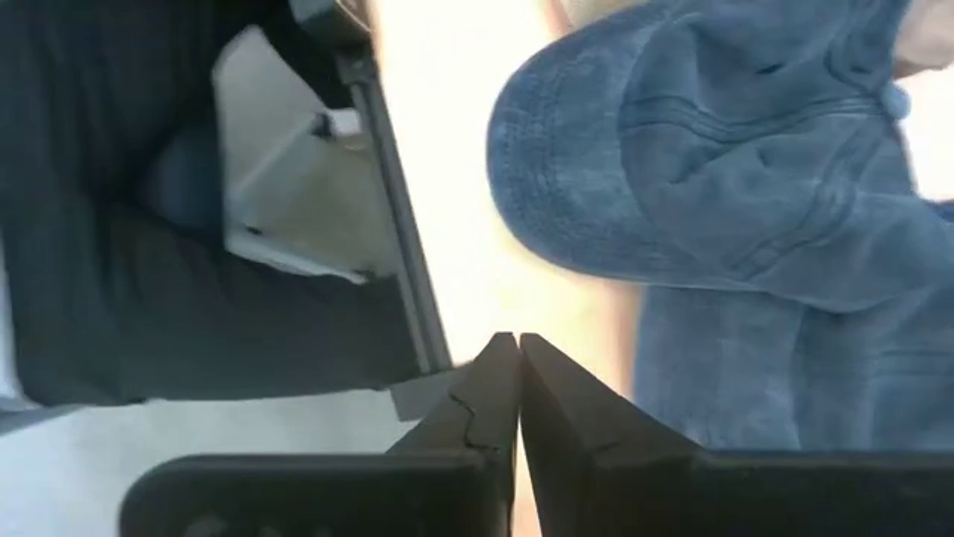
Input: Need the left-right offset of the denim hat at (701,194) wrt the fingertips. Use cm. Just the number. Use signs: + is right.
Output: 8.1
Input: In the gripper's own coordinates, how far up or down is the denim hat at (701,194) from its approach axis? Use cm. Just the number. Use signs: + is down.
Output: -1.7
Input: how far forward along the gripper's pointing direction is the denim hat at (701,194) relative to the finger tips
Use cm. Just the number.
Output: 9.6
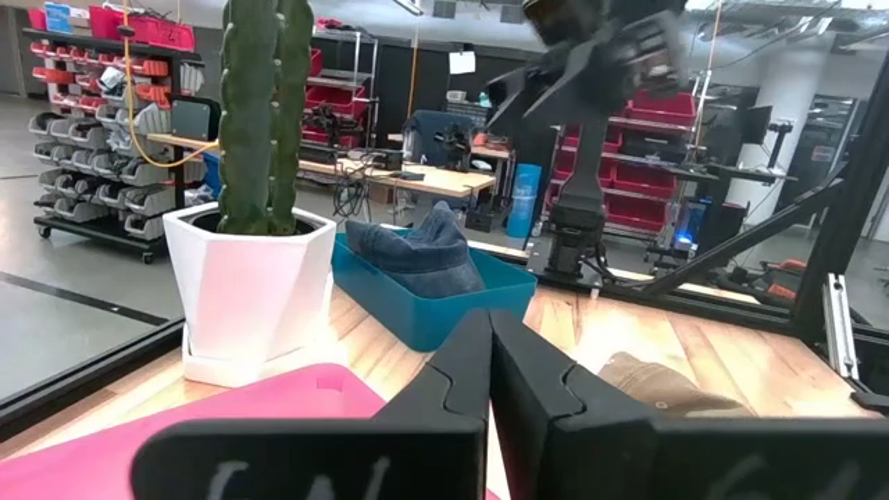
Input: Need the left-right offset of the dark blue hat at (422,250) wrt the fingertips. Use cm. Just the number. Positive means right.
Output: -4.2
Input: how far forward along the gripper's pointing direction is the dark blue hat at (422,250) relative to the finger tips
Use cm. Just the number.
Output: 41.5
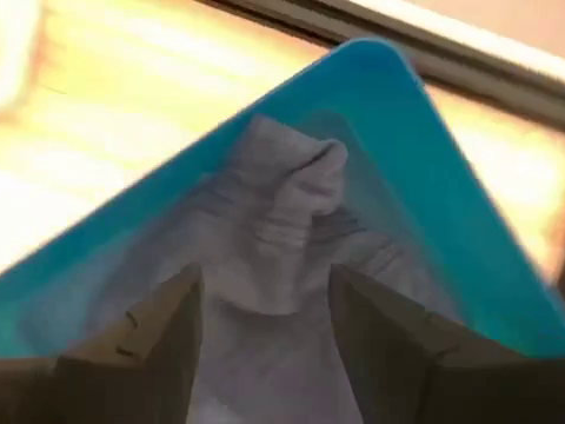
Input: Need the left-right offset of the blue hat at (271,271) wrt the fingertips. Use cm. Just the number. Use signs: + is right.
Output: 1.1
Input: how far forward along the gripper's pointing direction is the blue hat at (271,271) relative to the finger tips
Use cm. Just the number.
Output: 9.5
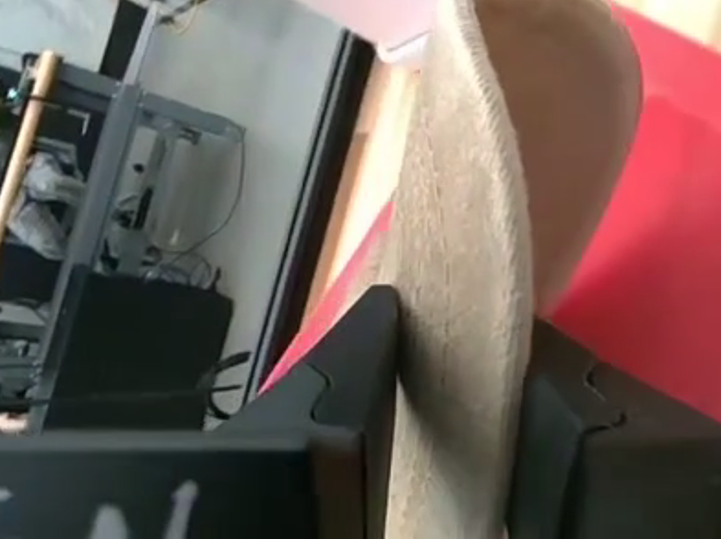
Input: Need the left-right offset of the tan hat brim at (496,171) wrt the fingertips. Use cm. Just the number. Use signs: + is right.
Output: 0.5
